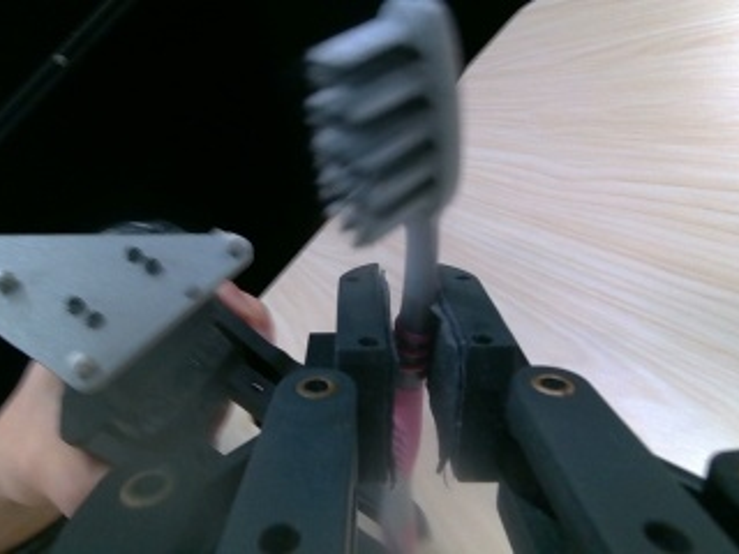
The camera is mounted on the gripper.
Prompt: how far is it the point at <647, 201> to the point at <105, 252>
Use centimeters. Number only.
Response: 27.7

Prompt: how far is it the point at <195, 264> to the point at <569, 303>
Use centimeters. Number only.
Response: 21.1

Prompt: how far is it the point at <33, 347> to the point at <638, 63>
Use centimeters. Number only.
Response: 41.6

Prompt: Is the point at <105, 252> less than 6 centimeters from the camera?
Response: No

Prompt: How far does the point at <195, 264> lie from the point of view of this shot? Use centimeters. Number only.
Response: 14.0

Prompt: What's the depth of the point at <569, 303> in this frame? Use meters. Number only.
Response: 0.278

